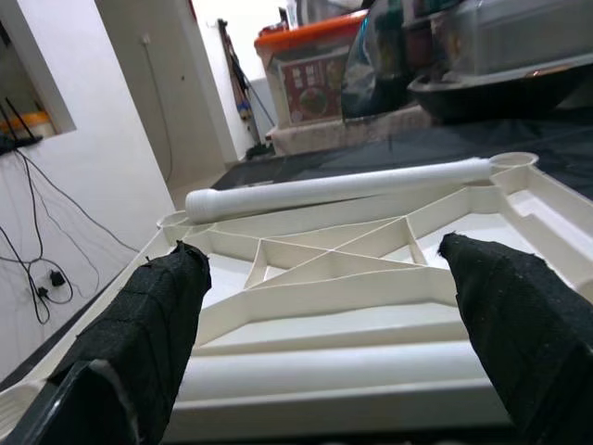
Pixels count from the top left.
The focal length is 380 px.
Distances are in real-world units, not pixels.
Query: Judging from the image, how far is the spot at (150, 293) from the spot at (204, 269)?
Result: ~2.7 centimeters
Query: Need the closer of the spot at (301, 252) and the spot at (561, 370) to the camera.
Result: The spot at (561, 370)
Query: Would you say the spot at (244, 171) sits under 50 centimeters away from the camera? (yes/no)
Result: No
Query: Is the spot at (204, 269) or the spot at (327, 313) the nearer one?
Result: The spot at (204, 269)
Query: Please report the distance between the lens and the spot at (494, 349).
Result: ~8.1 centimeters
Query: Can you tell how far the spot at (150, 293) is from the camera?
Result: ~7.5 centimeters
